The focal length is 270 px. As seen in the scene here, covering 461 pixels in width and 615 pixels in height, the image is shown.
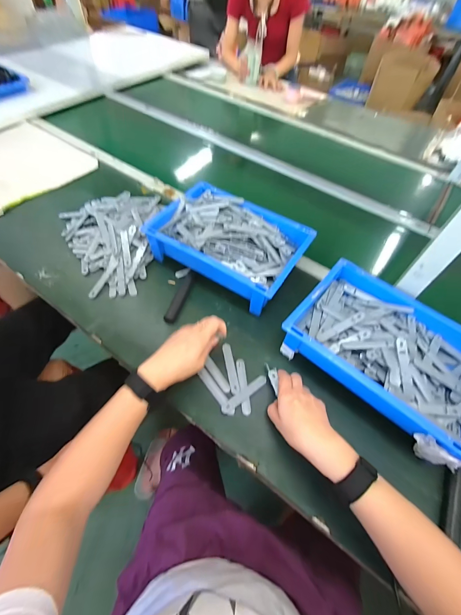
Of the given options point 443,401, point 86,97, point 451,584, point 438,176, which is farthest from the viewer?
point 86,97

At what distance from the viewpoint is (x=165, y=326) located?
528mm

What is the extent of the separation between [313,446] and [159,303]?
375 mm

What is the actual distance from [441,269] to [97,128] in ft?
7.206

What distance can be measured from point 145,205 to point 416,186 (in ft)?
3.423

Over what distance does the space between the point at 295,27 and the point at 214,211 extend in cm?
146.8

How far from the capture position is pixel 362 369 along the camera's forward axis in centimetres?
46.0

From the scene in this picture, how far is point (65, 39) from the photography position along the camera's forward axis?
1.402 meters

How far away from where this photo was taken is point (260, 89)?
129.8cm

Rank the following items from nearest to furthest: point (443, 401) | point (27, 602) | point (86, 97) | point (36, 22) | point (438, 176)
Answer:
point (27, 602) < point (443, 401) < point (438, 176) < point (86, 97) < point (36, 22)

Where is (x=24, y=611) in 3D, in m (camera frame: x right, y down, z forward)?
(-0.164, 0.243, 0.219)

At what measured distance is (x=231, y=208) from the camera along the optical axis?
605 mm

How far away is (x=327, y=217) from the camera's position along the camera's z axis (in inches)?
70.90

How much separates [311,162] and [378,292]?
1341mm

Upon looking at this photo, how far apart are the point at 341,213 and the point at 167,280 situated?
4.918ft

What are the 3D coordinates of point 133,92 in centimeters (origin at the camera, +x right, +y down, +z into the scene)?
(-52.7, -116.8, 147.9)

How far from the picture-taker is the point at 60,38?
1389mm

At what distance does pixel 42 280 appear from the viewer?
579 millimetres

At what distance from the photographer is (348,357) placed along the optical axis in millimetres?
463

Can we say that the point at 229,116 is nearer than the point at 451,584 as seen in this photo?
No

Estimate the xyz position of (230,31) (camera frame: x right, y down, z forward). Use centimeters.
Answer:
(0.2, -144.1, 141.9)

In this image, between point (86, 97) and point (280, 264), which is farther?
point (86, 97)

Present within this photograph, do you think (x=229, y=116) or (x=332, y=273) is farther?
(x=229, y=116)
